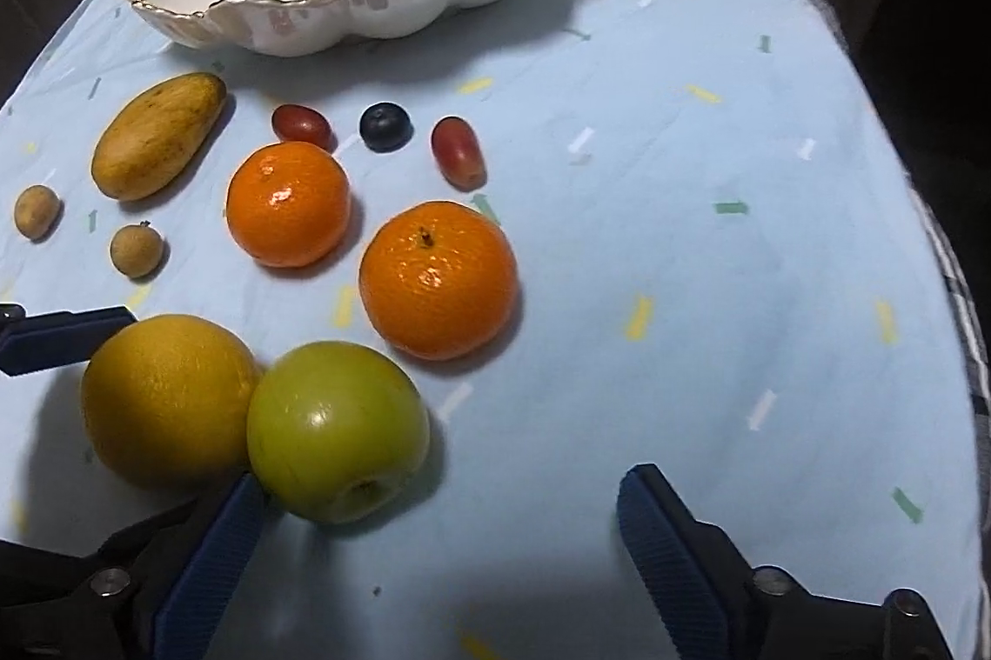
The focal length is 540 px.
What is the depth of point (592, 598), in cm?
13.2
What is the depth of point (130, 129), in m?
0.20
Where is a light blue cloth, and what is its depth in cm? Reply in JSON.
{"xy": [738, 309], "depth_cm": 15.7}
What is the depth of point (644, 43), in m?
0.21
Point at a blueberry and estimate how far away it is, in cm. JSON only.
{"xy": [385, 128], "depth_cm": 20.4}
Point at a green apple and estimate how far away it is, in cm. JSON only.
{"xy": [337, 418], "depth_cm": 12.1}
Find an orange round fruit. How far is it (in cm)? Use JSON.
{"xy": [438, 273], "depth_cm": 14.3}
